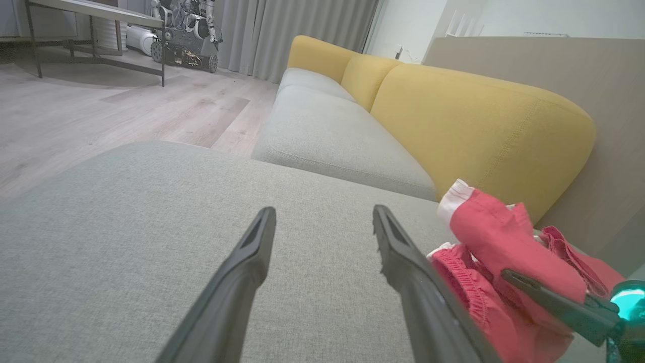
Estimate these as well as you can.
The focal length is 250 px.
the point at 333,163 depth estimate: 65.8 centimetres
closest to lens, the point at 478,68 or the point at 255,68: the point at 478,68
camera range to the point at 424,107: 100.7 centimetres
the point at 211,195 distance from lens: 33.0 centimetres
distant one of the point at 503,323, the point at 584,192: the point at 584,192
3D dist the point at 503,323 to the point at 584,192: 76.5 centimetres
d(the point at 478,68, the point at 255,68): 301.8 centimetres
